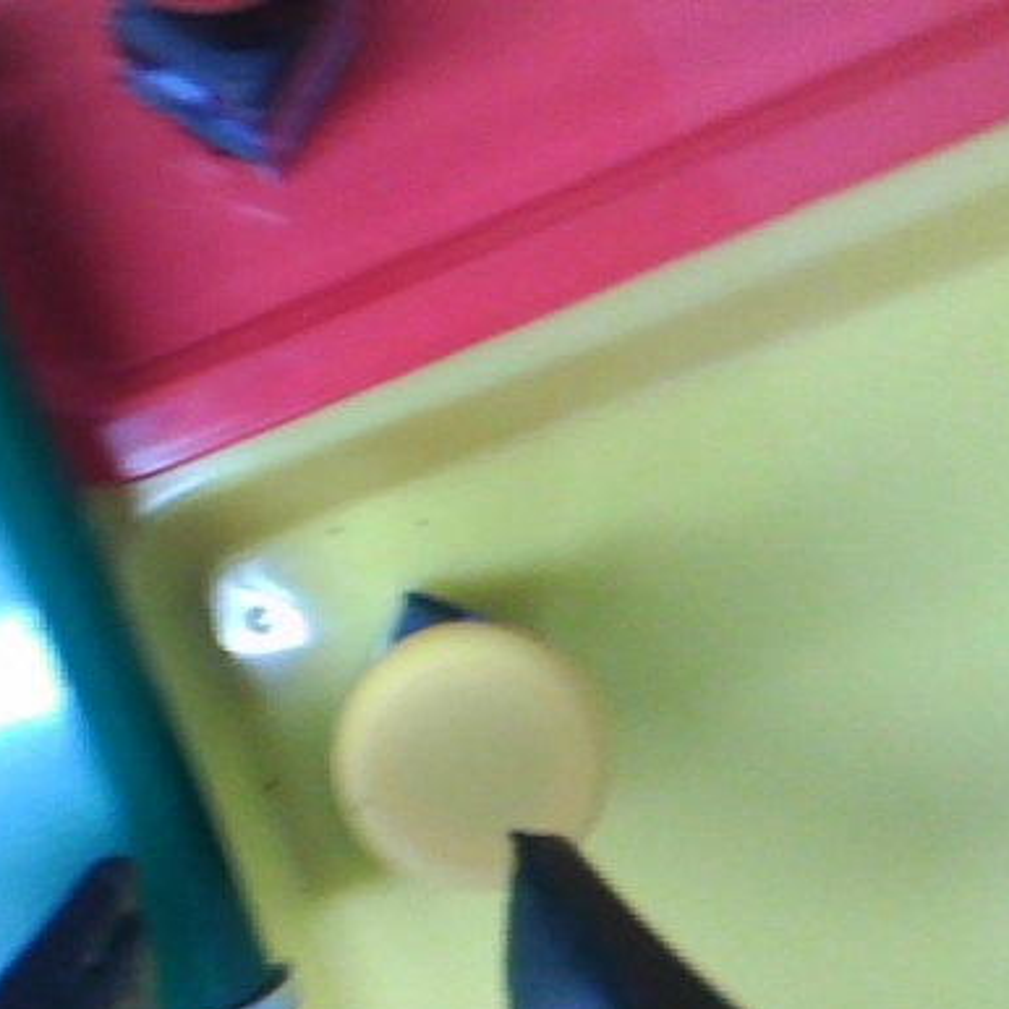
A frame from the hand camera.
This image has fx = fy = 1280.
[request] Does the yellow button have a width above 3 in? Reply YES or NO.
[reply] NO.
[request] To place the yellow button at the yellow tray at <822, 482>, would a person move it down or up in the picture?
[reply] Up.
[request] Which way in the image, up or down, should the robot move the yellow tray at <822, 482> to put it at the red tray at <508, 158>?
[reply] Up.
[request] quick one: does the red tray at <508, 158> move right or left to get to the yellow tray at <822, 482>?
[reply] Right.
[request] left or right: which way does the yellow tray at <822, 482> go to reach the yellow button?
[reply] Left.
